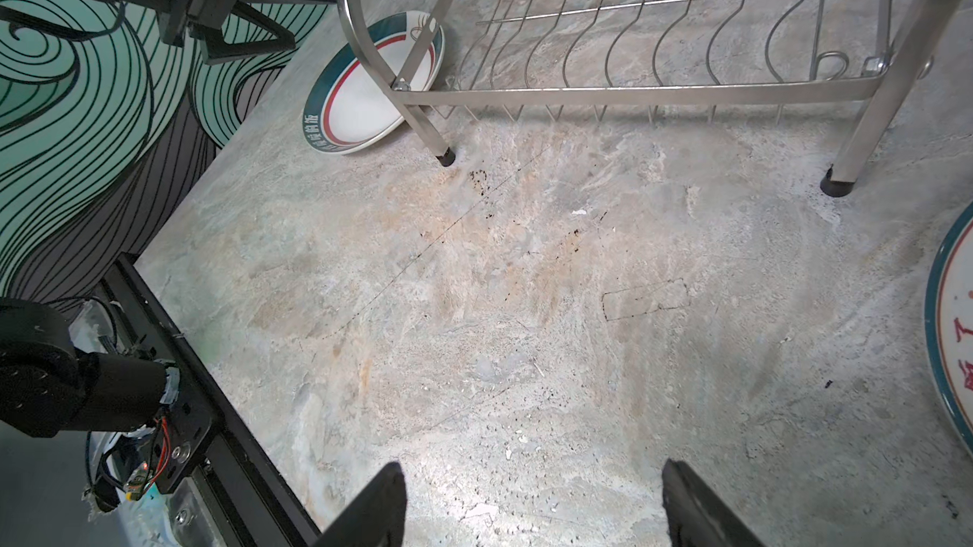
State the gripper-frame displacement from the fingertips to the cream plate at (960, 280).
(a) left: 20.3 centimetres, up: 0.8 centimetres and forward: 8.7 centimetres
(b) right: 20.3 centimetres, up: 0.8 centimetres and forward: 8.7 centimetres
Answer:
(b)
State the gripper-frame displacement from the fingertips to the dish rack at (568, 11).
(a) left: 4.3 centimetres, down: 14.6 centimetres and forward: 39.2 centimetres
(b) right: 4.3 centimetres, up: 14.6 centimetres and forward: 39.2 centimetres
(c) left: 4.3 centimetres, up: 14.6 centimetres and forward: 39.2 centimetres
(d) right: 4.3 centimetres, down: 14.6 centimetres and forward: 39.2 centimetres
Answer:
(b)
